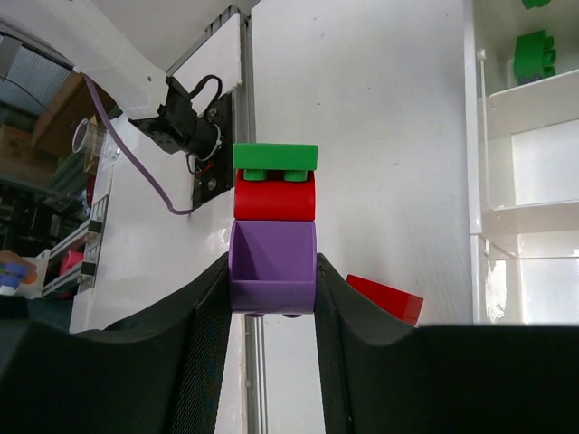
[request] Of the two, the red brick at (274, 199) and the point at (383, 250), which one is farther back?
[reply] The point at (383, 250)
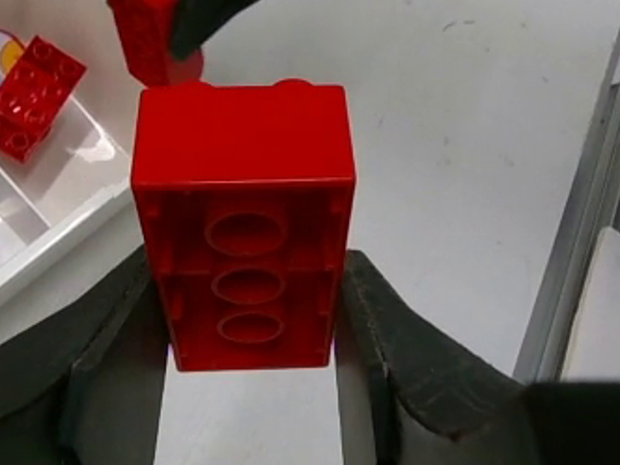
[request] Of the two, the large red brick at (243, 215) and the point at (510, 372), which one is farther back?
[reply] The point at (510, 372)
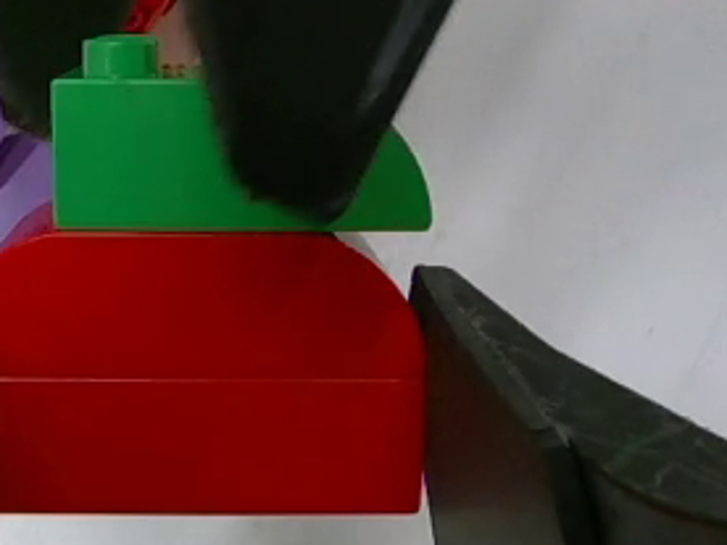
[request] Of the two, the point at (298, 43) and the red brick at (180, 375), which one is farther back?
[reply] The red brick at (180, 375)
